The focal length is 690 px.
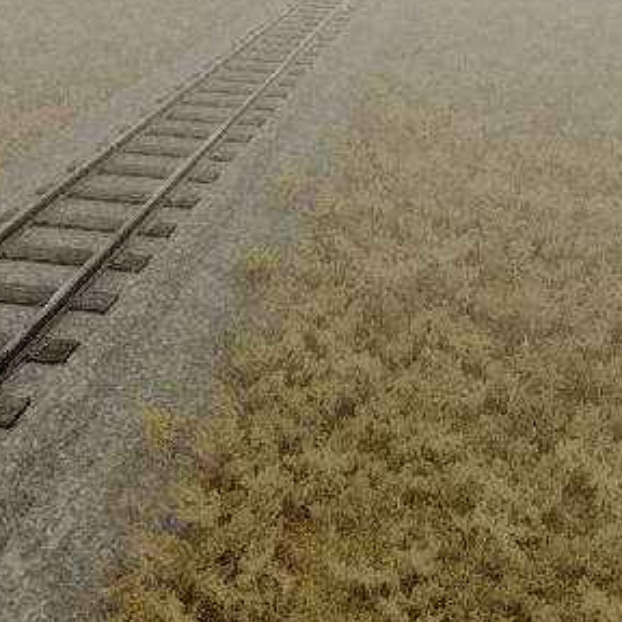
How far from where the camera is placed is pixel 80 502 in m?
5.88

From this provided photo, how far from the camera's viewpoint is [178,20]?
86.1ft

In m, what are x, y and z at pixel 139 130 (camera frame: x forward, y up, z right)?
(14.08, 3.18, -3.16)

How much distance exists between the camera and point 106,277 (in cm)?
919

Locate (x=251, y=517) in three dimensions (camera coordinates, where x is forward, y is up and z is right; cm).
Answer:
(561, -175, -50)

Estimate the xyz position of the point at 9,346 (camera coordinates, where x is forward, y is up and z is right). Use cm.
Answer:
(734, -43, -307)

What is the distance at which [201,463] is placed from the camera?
6.63 meters

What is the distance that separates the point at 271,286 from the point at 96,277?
221 centimetres

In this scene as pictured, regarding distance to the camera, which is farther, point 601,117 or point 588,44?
point 588,44

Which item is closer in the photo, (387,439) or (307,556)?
(307,556)

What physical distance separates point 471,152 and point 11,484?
12.0 m

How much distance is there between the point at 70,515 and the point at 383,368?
387 centimetres

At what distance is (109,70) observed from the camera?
19936mm

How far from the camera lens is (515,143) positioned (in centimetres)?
1443

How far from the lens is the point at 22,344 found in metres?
7.56

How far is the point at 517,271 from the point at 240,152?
229 inches

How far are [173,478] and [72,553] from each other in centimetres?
118

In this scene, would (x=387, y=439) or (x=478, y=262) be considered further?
(x=478, y=262)

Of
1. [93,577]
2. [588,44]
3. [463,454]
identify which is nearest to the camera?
[93,577]

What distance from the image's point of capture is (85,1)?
2774cm

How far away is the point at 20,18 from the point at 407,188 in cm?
1815

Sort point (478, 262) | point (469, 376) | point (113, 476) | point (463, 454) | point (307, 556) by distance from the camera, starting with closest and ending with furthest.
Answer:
point (307, 556)
point (113, 476)
point (463, 454)
point (469, 376)
point (478, 262)

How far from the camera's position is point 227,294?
9173 millimetres
